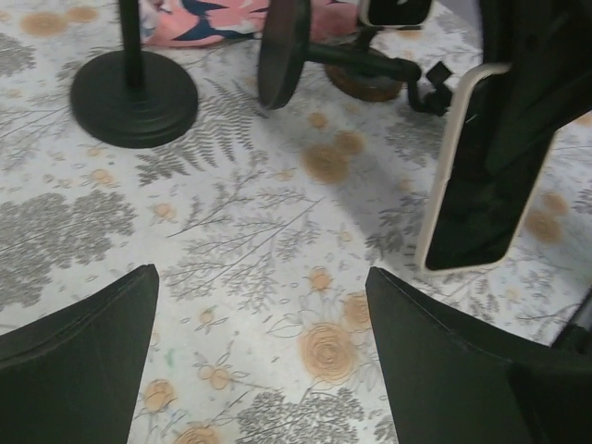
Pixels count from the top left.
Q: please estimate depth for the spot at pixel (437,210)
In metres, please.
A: 0.279 m from the camera.
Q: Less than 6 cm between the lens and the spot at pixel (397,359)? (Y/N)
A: N
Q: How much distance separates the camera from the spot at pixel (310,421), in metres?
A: It's about 0.252 m away.
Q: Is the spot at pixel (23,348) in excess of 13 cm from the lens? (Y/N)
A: N
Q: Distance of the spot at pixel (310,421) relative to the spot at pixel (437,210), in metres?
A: Best guess: 0.163 m.
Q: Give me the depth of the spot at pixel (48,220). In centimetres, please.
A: Roughly 27.7 cm from the viewpoint.
